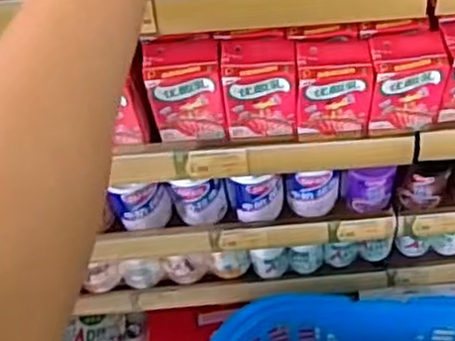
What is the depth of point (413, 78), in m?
0.640
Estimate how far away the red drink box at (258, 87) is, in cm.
65.6
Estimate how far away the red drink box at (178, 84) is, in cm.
65.3
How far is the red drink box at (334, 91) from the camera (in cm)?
66.1
